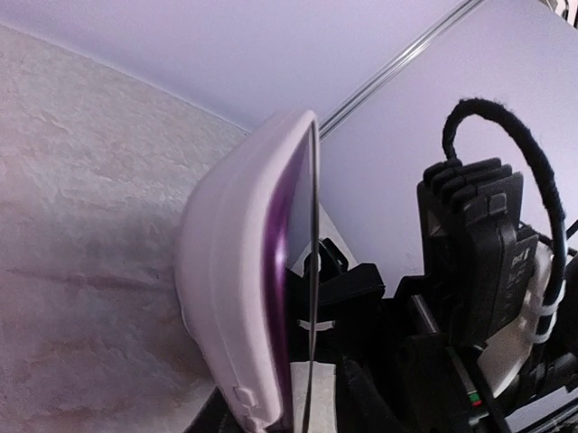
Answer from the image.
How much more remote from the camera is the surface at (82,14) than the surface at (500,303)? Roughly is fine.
~12 inches
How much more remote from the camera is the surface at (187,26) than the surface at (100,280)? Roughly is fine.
~10 inches
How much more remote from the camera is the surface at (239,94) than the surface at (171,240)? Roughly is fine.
~14 inches
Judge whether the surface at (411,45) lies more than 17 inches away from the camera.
yes
